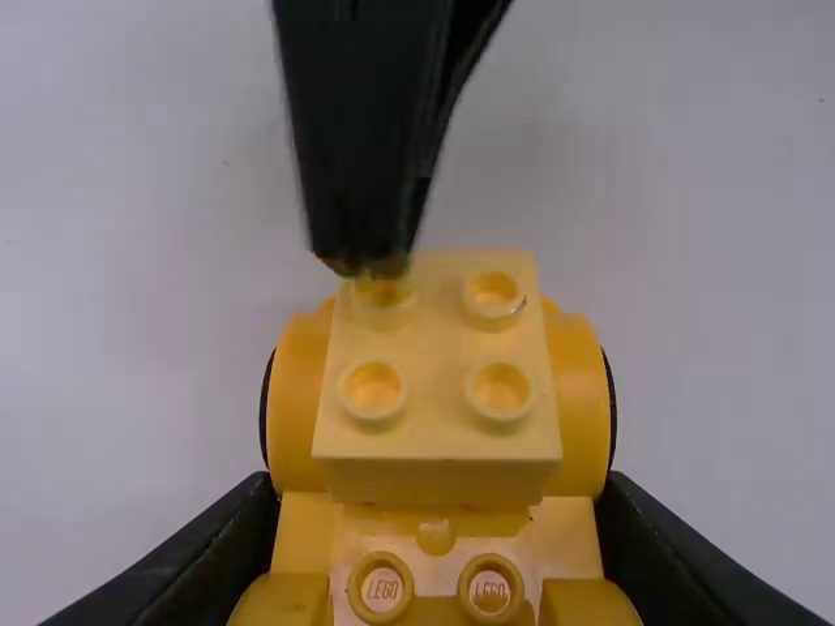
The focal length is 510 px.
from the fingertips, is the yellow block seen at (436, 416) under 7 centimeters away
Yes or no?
Yes
